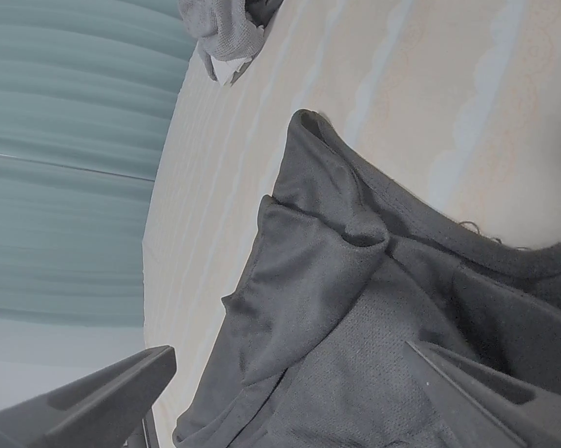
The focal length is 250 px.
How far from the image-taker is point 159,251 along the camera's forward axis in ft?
2.536

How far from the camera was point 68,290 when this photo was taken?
1.691 meters

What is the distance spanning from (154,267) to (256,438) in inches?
32.60

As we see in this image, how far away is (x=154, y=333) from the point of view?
30.71 inches

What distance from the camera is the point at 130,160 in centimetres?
143.7

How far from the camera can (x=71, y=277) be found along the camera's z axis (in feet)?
5.424

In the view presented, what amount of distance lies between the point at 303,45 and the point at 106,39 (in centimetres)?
146.3

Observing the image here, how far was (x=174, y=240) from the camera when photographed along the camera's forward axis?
584mm

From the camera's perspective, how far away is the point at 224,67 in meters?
0.351

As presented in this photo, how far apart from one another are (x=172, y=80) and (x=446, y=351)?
1649 mm

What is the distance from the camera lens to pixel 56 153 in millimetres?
1190

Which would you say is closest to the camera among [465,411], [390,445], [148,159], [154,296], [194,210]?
[465,411]

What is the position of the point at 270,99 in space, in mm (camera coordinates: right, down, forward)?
(-12, -137, 262)

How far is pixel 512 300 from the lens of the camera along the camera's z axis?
6.7 centimetres

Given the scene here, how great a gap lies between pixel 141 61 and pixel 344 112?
4.995ft

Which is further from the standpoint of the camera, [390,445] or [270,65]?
[270,65]

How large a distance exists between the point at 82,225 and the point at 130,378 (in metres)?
1.984

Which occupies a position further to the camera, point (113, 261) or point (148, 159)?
point (113, 261)

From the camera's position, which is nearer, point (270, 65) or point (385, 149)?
point (385, 149)

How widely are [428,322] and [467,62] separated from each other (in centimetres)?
12.6

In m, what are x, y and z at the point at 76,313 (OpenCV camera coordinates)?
(-1.835, 0.802, 1.830)

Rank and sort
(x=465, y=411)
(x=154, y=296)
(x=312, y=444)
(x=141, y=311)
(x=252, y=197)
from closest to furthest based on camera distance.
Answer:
(x=465, y=411)
(x=312, y=444)
(x=252, y=197)
(x=154, y=296)
(x=141, y=311)

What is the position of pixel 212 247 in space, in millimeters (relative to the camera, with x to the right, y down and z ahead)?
(-97, 34, 352)
